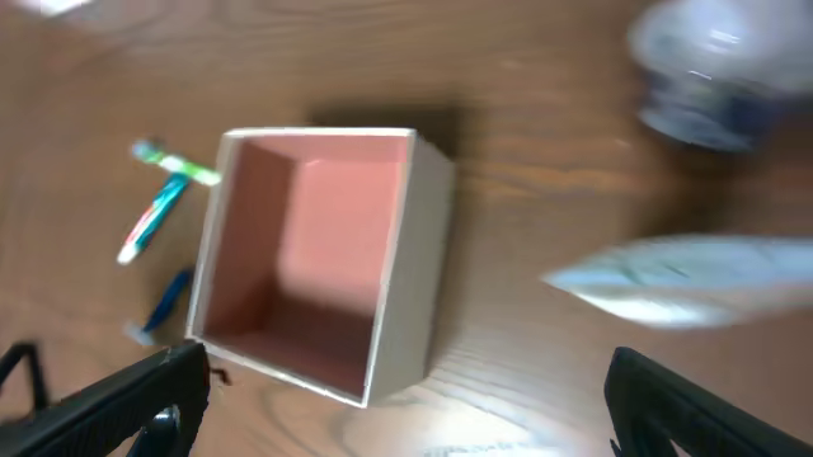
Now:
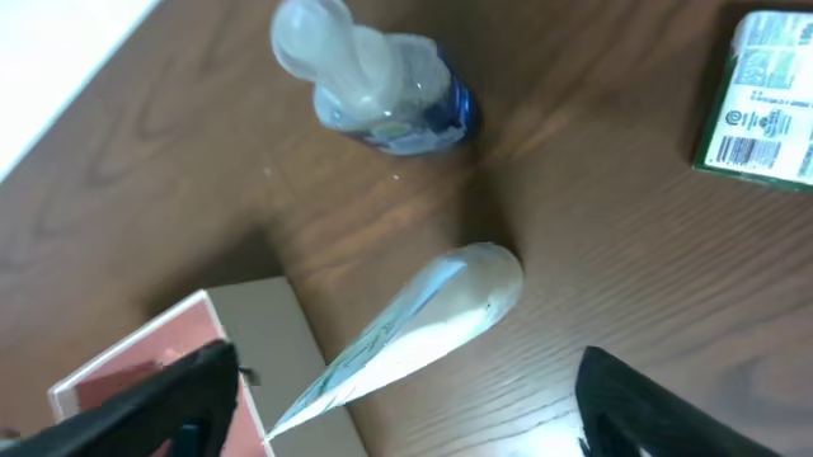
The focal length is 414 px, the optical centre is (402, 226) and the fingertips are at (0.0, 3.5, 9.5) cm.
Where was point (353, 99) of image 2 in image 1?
[707, 41]
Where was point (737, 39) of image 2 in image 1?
out of view
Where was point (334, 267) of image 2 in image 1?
[506, 185]
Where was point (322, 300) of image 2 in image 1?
[475, 204]
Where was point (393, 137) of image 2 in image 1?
[681, 105]
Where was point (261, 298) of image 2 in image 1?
[435, 168]
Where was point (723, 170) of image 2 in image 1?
out of view
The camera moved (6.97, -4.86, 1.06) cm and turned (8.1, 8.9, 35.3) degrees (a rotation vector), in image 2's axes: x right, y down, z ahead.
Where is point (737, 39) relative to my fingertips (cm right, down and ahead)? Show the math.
In image 1: out of view, so can't triangulate
Depth by eye ≈ 22.6 cm
Right of the camera ≈ 18.5 cm
Down from the camera ≈ -10.3 cm
Offset = (right, down, depth) - fingertips = (18.5, -10.3, 22.6) - (0.0, 3.5, 9.5) = (18.5, -13.8, 13.1) cm
Between the fingers? no
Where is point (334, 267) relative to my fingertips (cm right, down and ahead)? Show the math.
In image 1: (506, 185)
Lens distortion: small
Without the rotation = (506, 185) rotated by (-8.1, -8.9, -35.3) degrees = (419, 209)
Disparity in x = 419 - 334 = 85 px
Pixels from centre = 419 - 402 = 17 px
Depth = (focal length * move right - pixels from centre * move ahead) / disparity = (414 * 6.97 - 17 * 1.06) / 85 = (2885.58 - 18.02) / 85 = 2867.56 / 85 = 33.7 cm
Right of the camera = (x - centre x) * depth / focal length = (334 - 402) * 33.7 / 414 = -5.5 cm
Down from the camera = (y - centre y) * depth / focal length = (267 - 226) * 33.7 / 414 = 3.3 cm
Offset = (right, down, depth) - fingertips = (-5.5, 3.3, 33.7) - (0.0, 3.5, 9.5) = (-5.5, -0.2, 24.2) cm
Between the fingers? no
